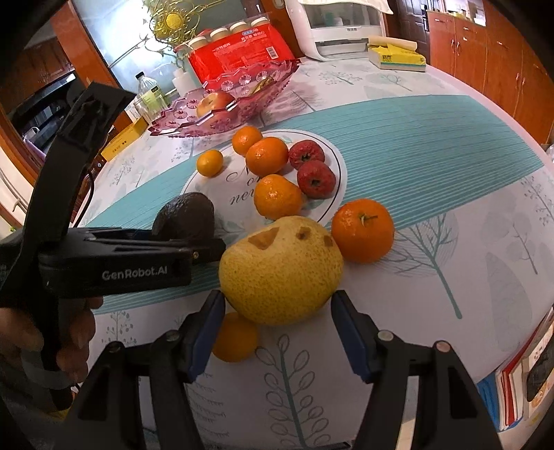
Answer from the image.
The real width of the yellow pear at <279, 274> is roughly 64 mm.
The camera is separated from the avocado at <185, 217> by 154 mm.
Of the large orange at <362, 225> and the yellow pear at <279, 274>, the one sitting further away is the large orange.
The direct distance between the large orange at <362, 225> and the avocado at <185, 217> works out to 128 mm.
